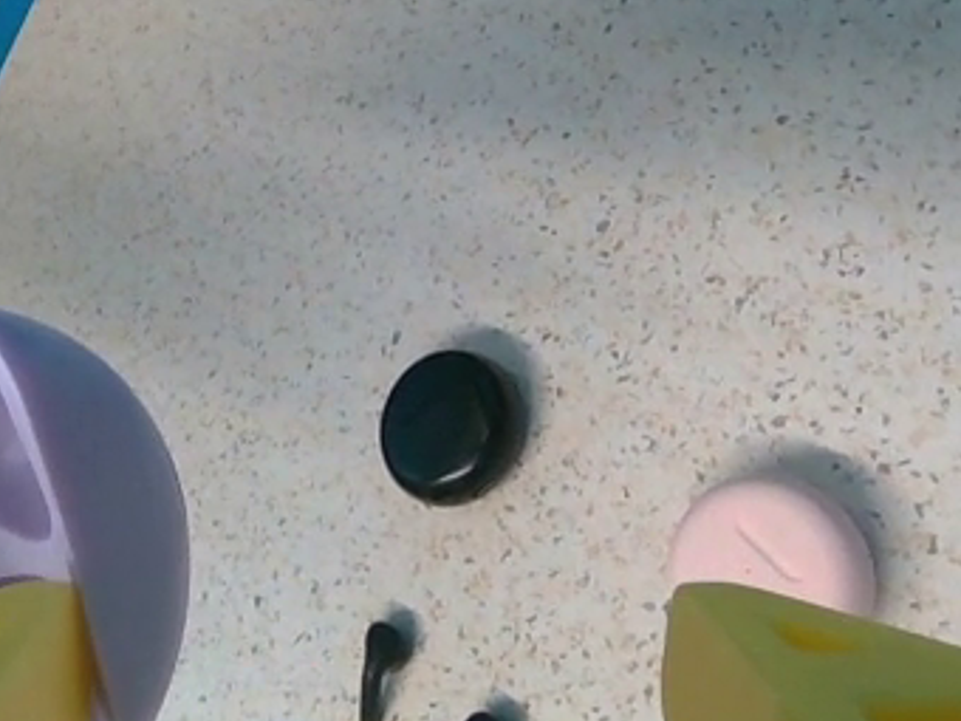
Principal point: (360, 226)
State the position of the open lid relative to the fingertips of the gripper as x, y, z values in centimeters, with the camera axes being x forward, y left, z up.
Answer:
(-0.4, 2.5, 1.3)
